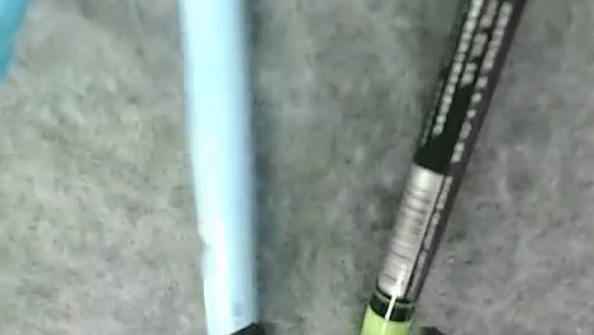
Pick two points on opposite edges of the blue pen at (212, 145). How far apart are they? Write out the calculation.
True size ~ 1.3 cm
Endpoints: (189, 147), (253, 144)
Size in pixels = sqrt((253 - 189)**2 + (147 - 144)**2) = 64 px
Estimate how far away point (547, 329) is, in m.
0.14
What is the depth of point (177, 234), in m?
0.13
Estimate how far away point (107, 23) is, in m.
0.11
